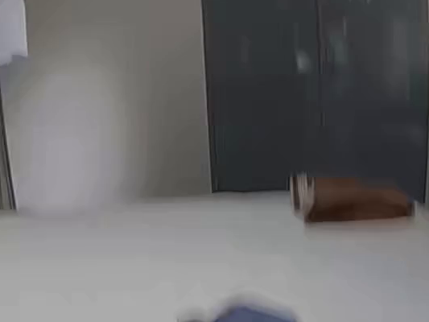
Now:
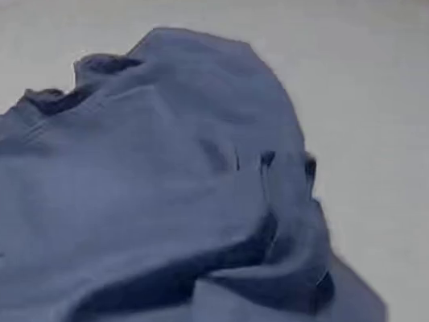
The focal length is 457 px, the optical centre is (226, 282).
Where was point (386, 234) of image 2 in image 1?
out of view
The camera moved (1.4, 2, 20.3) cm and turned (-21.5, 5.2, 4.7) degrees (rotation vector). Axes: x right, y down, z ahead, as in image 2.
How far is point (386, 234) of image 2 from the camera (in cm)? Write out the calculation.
In image 1: out of view, so can't triangulate
Depth ≈ 20.4 cm
